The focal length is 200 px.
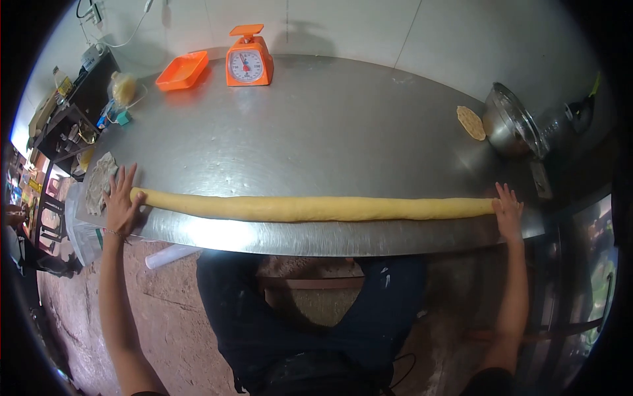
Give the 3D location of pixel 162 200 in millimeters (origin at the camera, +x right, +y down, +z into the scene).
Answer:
(-302, 3, 312)

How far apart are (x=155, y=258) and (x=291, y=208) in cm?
112.0

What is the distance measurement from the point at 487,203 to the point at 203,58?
2.903 feet

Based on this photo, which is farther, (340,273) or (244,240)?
(340,273)

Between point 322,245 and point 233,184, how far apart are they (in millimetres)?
205

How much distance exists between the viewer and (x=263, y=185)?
1.231 ft

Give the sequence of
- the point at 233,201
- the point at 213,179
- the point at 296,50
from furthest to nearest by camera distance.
the point at 296,50
the point at 213,179
the point at 233,201

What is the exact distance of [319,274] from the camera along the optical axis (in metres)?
1.055

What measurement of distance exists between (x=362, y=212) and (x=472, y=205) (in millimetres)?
284

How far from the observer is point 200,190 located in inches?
14.08

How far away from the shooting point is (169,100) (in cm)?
44.2

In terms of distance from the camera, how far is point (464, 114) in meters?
0.526

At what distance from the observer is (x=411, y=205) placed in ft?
1.157

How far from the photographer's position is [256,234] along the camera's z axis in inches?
13.61

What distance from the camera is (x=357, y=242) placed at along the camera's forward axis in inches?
14.18

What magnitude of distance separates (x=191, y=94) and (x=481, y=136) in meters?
0.937

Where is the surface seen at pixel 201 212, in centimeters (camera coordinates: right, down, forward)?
(-20.6, 2.5, 31.9)

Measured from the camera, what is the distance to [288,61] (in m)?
0.520

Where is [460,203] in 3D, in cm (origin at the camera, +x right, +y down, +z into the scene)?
(31.5, 0.9, 36.6)

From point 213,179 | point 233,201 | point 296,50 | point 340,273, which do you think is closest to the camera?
point 233,201

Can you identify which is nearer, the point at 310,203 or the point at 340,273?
the point at 310,203

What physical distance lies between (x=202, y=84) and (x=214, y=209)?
42.0 cm
